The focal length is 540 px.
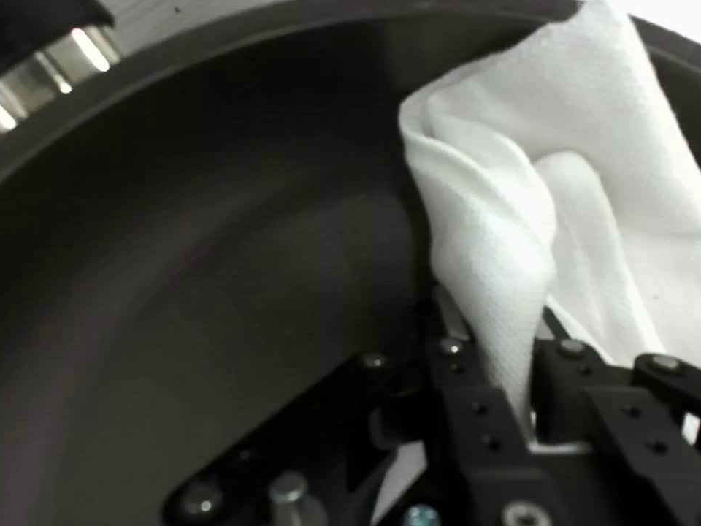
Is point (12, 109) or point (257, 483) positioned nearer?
point (257, 483)

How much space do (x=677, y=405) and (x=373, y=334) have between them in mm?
96

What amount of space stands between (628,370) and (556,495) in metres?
0.064

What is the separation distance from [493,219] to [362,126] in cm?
4.5

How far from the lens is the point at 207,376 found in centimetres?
17.8

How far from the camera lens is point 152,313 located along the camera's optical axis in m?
0.172

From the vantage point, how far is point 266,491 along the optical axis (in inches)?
3.32

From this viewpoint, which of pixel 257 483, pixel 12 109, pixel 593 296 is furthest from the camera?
pixel 593 296

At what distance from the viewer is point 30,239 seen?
0.458 ft

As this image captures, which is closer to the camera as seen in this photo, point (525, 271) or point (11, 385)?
point (525, 271)

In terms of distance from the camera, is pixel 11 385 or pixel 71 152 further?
pixel 11 385

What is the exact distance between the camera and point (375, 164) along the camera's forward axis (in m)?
0.164

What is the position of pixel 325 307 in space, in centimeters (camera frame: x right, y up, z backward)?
(-0.8, -1.5, -18.1)

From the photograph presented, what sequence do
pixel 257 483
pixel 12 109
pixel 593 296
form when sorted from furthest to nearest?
pixel 593 296 → pixel 12 109 → pixel 257 483

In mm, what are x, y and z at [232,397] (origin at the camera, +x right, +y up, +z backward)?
(-39, -45, -180)

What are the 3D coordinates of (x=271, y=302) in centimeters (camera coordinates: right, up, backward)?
(-2.6, -1.3, -17.8)

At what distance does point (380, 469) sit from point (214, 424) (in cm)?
8.0

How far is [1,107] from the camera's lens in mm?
125

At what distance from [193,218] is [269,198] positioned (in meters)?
0.023

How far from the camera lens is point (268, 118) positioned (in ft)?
0.458

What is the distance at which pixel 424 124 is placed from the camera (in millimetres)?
149

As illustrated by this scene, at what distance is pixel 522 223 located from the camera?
135 mm

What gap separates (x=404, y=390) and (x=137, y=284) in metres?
0.093
